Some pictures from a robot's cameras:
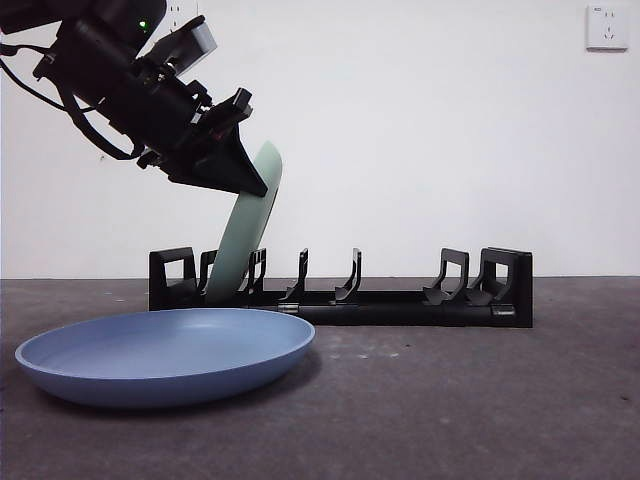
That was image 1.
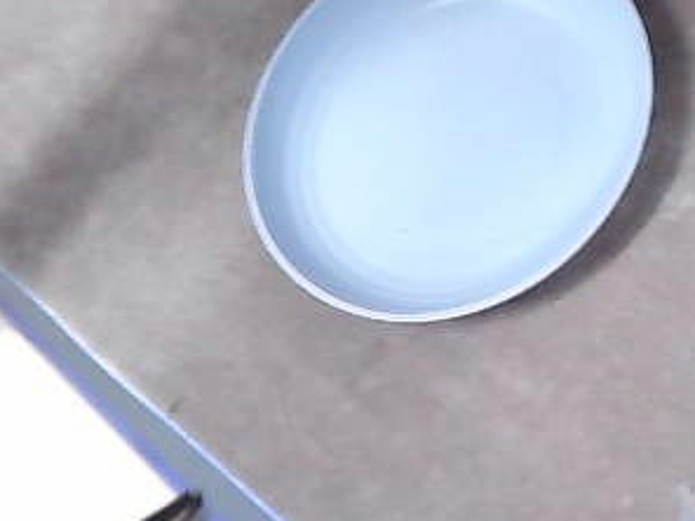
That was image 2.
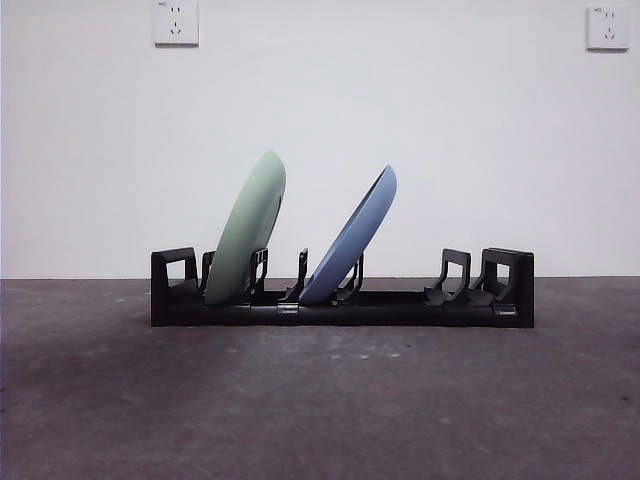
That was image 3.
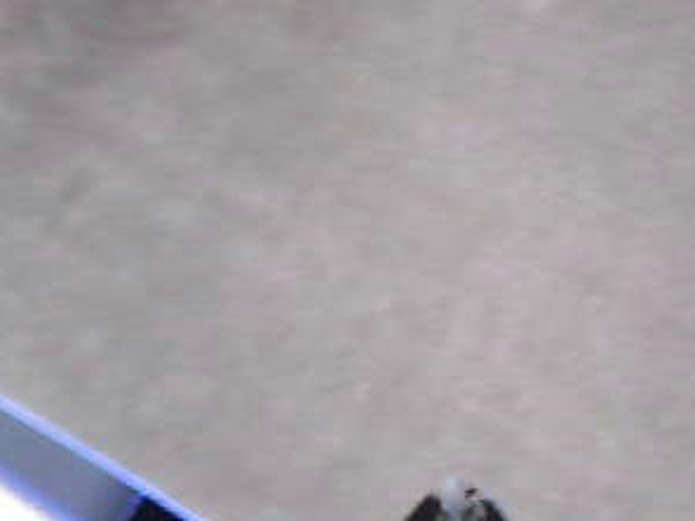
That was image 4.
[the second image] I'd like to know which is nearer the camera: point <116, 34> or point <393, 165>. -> Point <393, 165>
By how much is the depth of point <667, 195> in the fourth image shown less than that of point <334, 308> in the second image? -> 141 millimetres
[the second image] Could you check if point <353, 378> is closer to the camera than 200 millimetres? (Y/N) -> N
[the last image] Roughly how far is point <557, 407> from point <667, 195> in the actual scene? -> 85 millimetres
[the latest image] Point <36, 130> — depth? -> 444 millimetres
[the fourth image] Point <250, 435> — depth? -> 388 millimetres
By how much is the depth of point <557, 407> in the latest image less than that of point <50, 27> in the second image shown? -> 296 millimetres
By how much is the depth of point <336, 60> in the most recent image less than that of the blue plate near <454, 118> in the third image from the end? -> 94 millimetres
